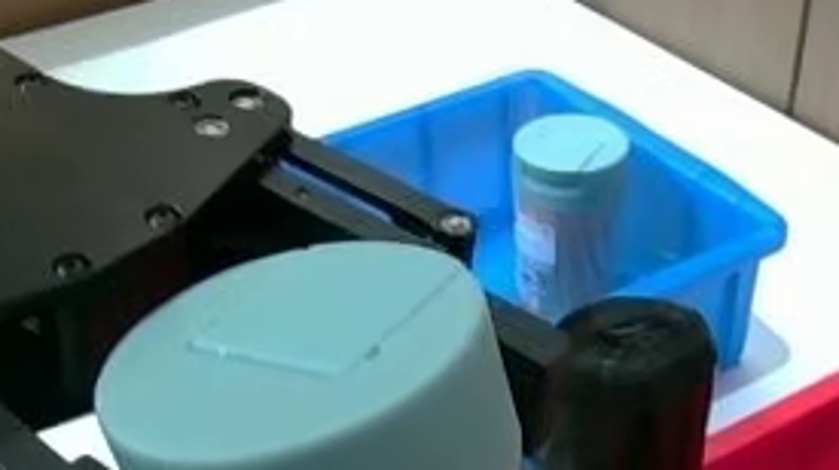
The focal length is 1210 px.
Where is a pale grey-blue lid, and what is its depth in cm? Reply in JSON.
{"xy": [309, 401], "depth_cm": 13.0}
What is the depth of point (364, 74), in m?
0.750
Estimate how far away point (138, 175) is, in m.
0.175
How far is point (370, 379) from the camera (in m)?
0.131
